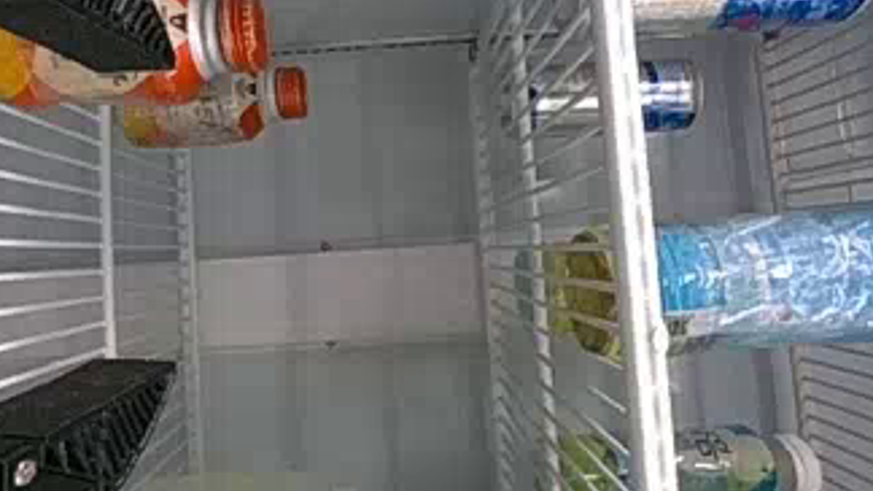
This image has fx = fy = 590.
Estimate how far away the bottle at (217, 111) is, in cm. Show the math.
True span ≈ 12.5 cm
Opposite edges: (125, 130), (305, 94)
Span in the image = √((305 − 125)² + (130 − 94)²) = 184 px
Distance = focal length × true span / span in the image = 590 × 12.5 / 184 = 40.1 cm
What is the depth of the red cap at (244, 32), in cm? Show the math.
True span ≈ 2.1 cm
Opposite edges: (219, 32), (265, 32)
Span in the image = 265 − 219 = 46 px
Distance = focal length × true span / span in the image = 590 × 2.1 / 46 = 26.9 cm
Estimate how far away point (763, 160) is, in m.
0.560
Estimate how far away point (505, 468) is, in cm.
52.1
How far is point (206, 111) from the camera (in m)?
0.399
